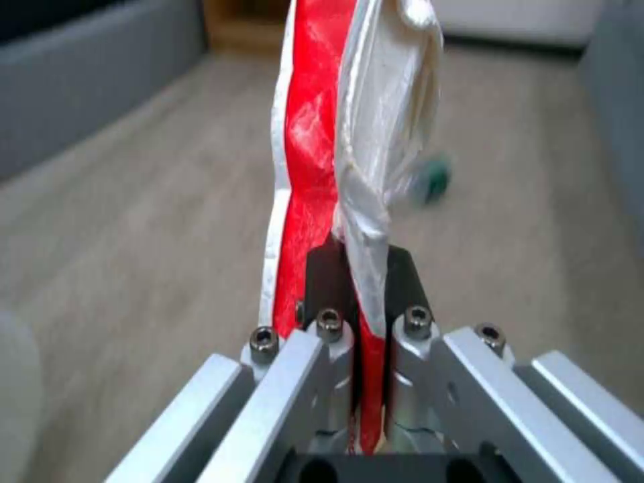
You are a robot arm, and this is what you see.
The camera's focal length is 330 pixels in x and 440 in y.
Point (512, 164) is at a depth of 77.0 cm.
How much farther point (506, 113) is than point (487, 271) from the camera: 36.4 cm.
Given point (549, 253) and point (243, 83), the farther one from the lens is point (243, 83).
